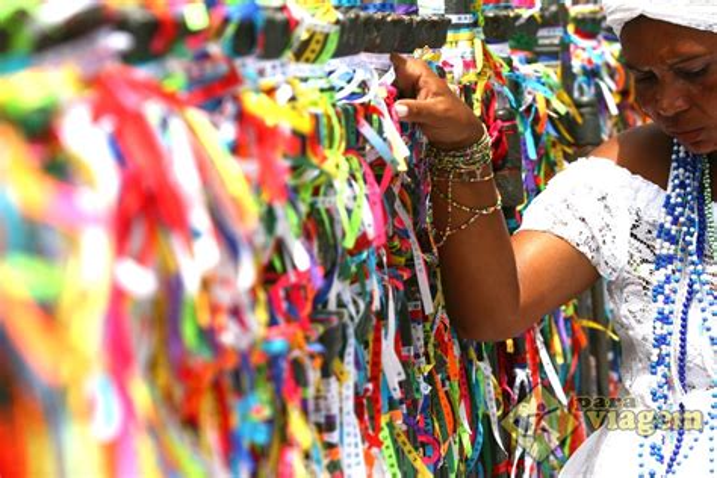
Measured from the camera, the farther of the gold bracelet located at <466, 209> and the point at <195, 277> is the gold bracelet located at <466, 209>.
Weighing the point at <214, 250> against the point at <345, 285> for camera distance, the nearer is the point at <214, 250>.
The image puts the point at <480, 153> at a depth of 6.7 ft.
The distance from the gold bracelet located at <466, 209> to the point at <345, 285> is 1.1 ft.
